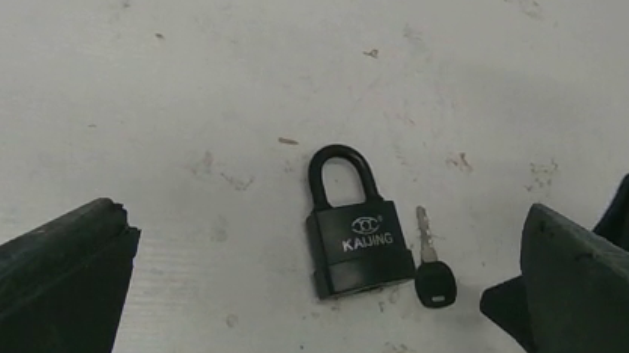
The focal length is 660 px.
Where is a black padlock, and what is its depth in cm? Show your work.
Position in the image: (362, 258)
Edges: (308, 227), (394, 206)
Apparent size = √((394 - 308)² + (227 - 206)²) = 89 px
Physical size ≈ 5.3 cm
Distance = focal length · physical size / apparent size = 660 · 5.3 / 89 = 39.3 cm
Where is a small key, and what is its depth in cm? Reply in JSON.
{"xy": [433, 275], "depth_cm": 40.2}
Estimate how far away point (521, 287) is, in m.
0.32
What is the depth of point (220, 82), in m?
0.39
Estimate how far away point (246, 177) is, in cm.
37.8
